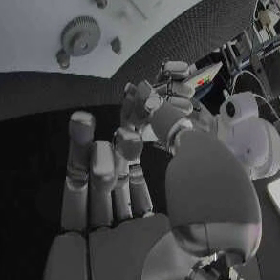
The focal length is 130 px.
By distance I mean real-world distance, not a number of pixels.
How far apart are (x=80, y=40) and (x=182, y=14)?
21.1cm

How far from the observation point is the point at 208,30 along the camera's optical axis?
11.93 inches

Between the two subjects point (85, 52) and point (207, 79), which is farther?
point (207, 79)

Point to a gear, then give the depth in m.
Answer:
(79, 35), 0.149 m

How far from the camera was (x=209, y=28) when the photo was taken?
0.969 feet

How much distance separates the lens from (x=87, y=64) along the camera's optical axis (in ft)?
0.774

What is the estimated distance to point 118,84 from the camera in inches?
15.81

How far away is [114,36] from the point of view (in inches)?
8.05

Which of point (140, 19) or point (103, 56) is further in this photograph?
point (103, 56)

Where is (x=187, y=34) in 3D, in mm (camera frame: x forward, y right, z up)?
(301, 130, 240)

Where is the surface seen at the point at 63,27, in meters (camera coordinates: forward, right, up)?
(0.133, -0.107, 0.121)

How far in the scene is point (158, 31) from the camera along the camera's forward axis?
24.9 centimetres

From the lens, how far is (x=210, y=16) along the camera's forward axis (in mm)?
244

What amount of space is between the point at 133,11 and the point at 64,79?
0.173 m

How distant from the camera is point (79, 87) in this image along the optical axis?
0.297 meters

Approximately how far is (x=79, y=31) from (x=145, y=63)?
25.1cm

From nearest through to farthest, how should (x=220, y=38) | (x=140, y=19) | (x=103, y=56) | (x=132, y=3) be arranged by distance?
(x=132, y=3), (x=140, y=19), (x=103, y=56), (x=220, y=38)

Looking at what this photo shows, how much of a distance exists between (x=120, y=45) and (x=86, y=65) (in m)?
0.081
